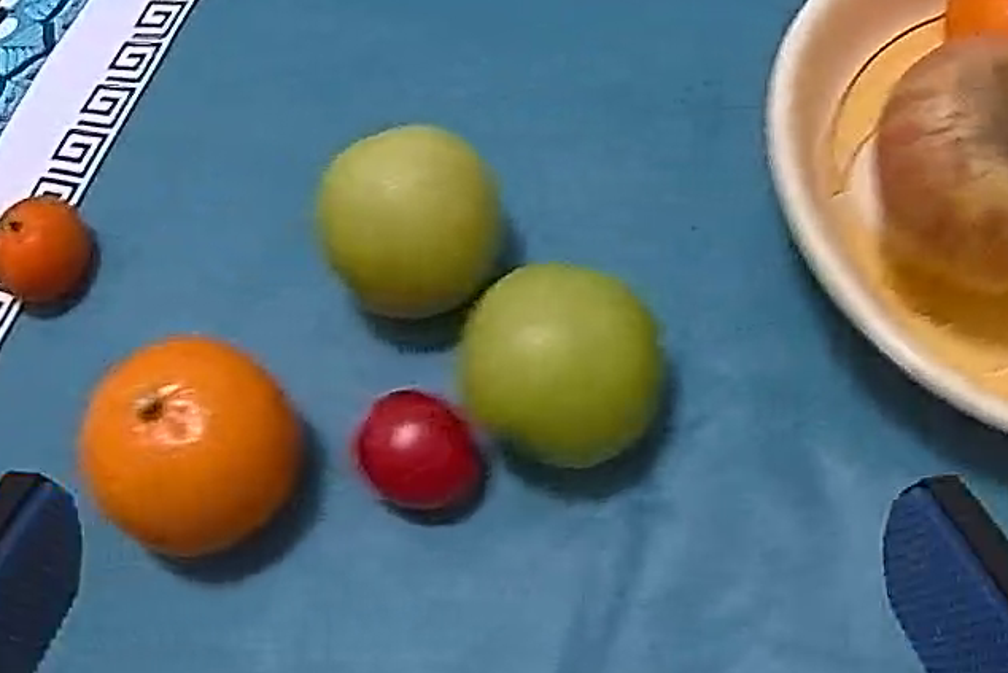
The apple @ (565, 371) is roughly 5 cm across.
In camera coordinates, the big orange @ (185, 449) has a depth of 24 cm.
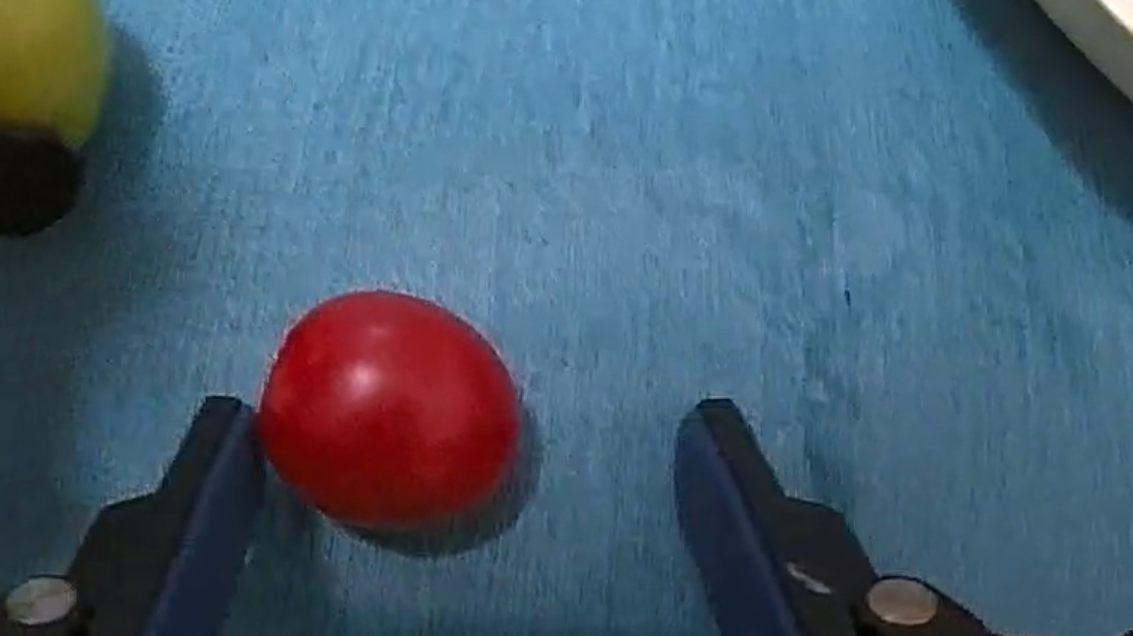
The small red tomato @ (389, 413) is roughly 3 cm across.
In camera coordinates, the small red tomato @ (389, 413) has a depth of 11 cm.
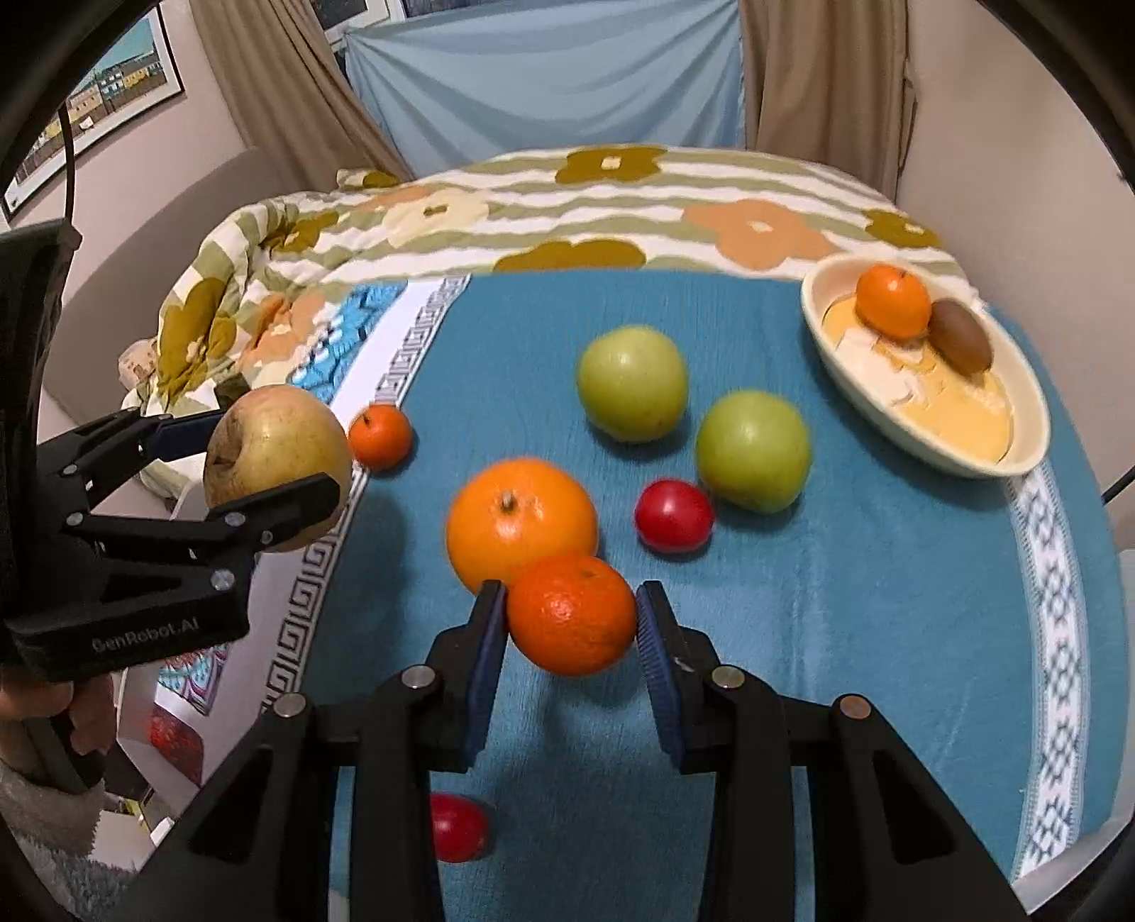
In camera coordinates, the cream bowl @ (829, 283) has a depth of 24 cm.
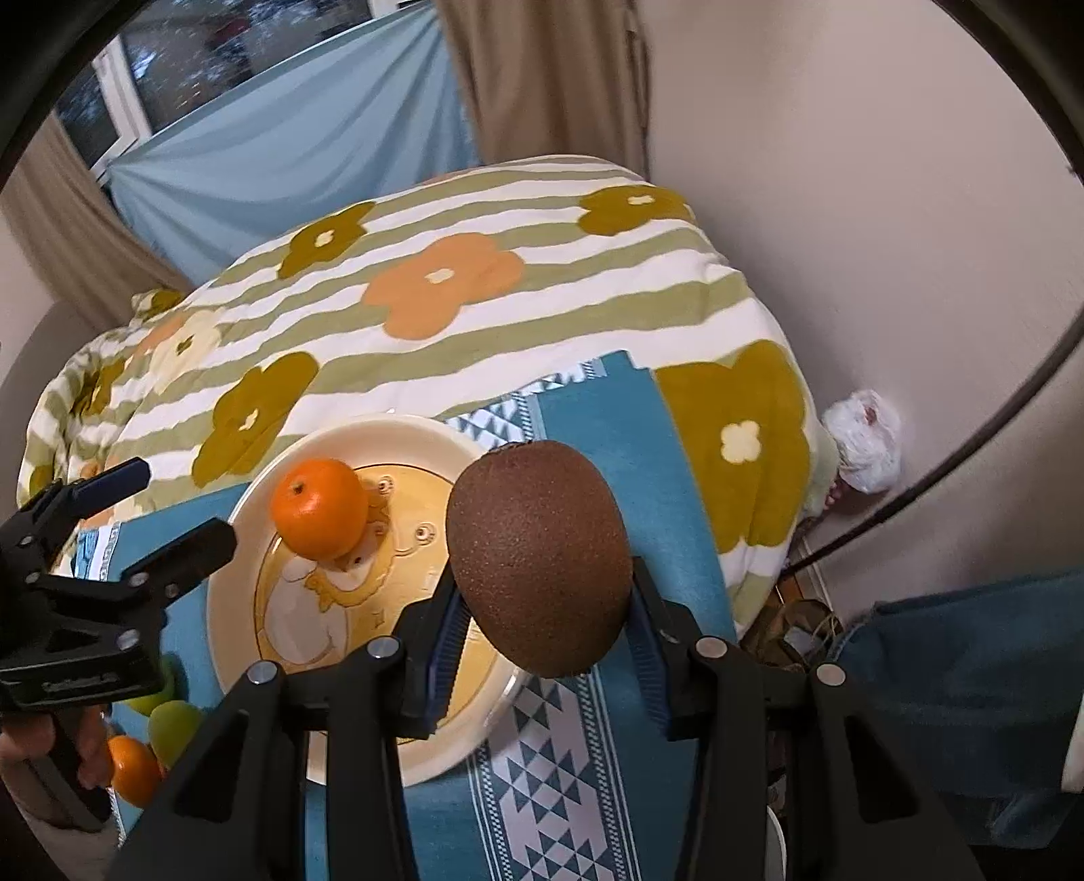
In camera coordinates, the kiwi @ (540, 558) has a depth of 9 cm.
